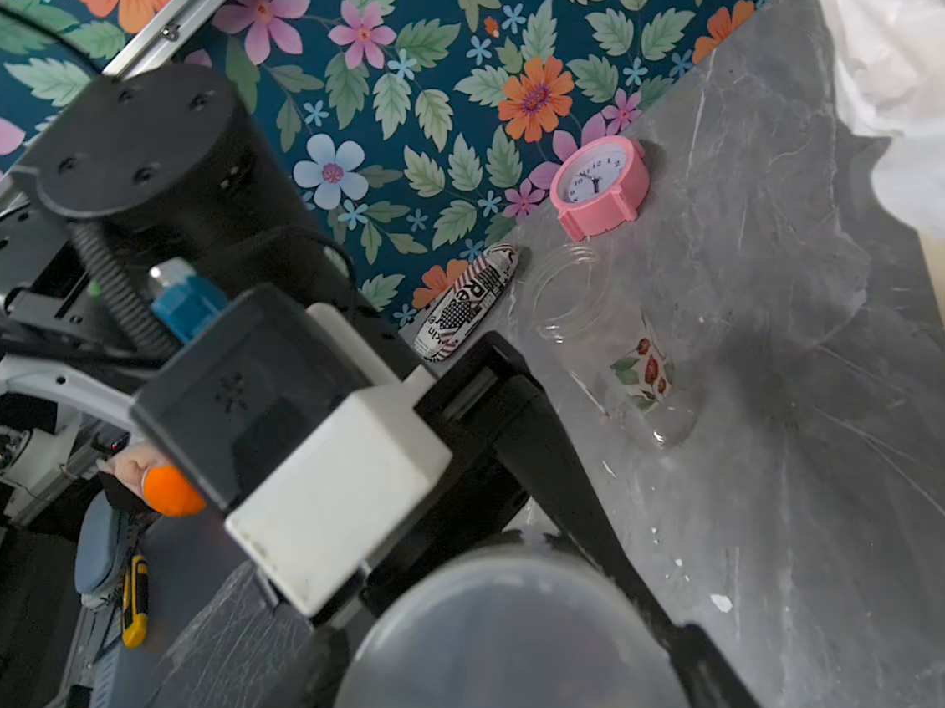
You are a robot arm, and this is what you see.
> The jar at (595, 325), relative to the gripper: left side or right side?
right
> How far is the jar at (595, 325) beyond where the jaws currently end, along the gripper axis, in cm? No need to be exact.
26 cm
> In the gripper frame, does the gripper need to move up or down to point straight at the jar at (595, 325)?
down
